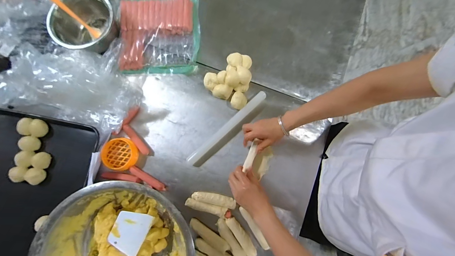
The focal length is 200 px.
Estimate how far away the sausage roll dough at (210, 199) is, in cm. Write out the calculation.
Edge pixels: (192, 194), (236, 204)
Actual size ≈ 13.2 cm
Size in pixels = √((236 − 192)² + (204 − 194)²) = 45 px
Distance = focal length × actual size / size in pixels = 200 × 13.2 / 45 = 58.7 cm
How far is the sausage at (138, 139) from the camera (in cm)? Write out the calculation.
Edge pixels: (124, 124), (148, 154)
Actual size ≈ 11.9 cm
Size in pixels = √((148 − 124)² + (154 − 124)²) = 38 px
Distance = focal length × actual size / size in pixels = 200 × 11.9 / 38 = 62.6 cm
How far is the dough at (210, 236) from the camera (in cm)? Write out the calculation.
Edge pixels: (190, 220), (227, 250)
Actual size ≈ 13.3 cm
Size in pixels = √((227 − 190)² + (250 − 220)²) = 48 px
Distance = focal length × actual size / size in pixels = 200 × 13.3 / 48 = 55.4 cm
